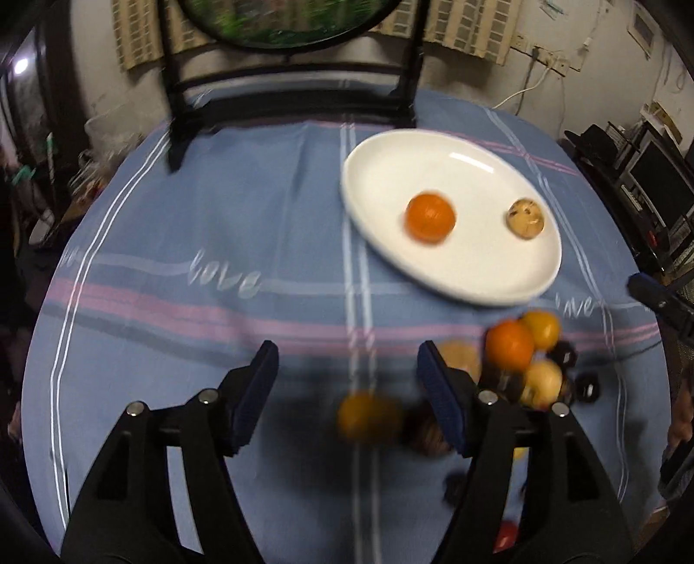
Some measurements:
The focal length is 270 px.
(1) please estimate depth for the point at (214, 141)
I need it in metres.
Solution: 0.322 m
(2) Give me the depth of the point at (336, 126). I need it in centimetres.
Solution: 35.9 cm
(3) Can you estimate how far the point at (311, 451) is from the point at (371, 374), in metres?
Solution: 0.071 m
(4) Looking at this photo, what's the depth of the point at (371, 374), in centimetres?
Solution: 18.3 cm
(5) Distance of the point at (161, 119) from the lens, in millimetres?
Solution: 816 mm
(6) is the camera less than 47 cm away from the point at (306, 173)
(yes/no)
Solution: Yes
